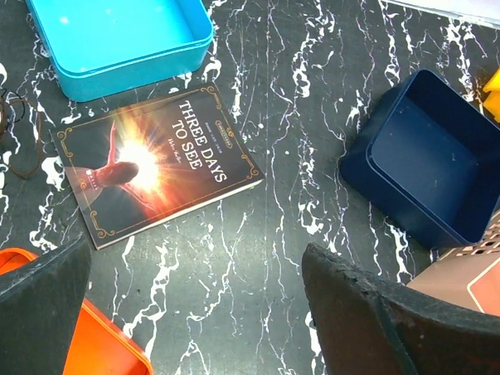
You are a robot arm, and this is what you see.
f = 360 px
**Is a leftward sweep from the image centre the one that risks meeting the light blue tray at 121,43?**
yes

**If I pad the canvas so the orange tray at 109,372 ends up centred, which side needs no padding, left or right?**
right

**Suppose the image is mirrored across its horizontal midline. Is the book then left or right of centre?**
left

